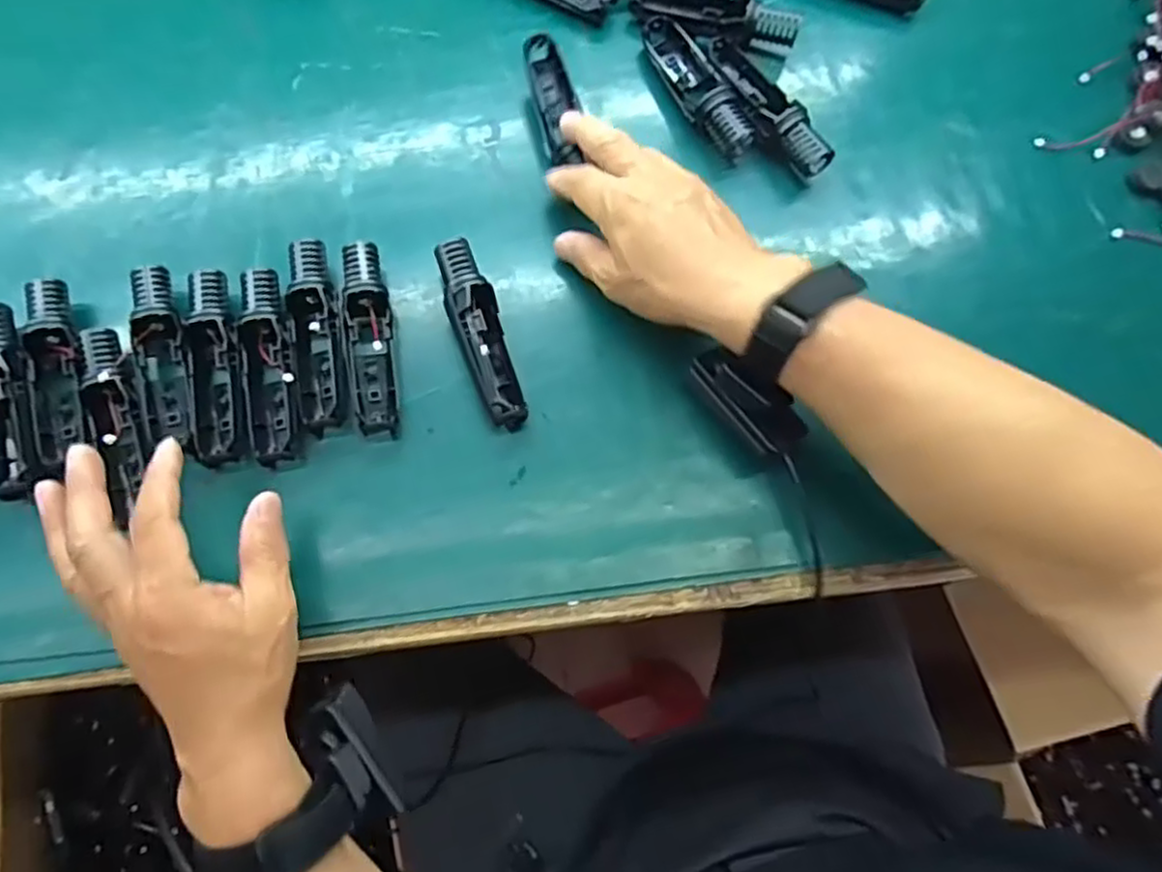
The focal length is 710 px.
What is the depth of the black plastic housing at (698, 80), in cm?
49.3
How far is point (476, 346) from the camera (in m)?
0.42
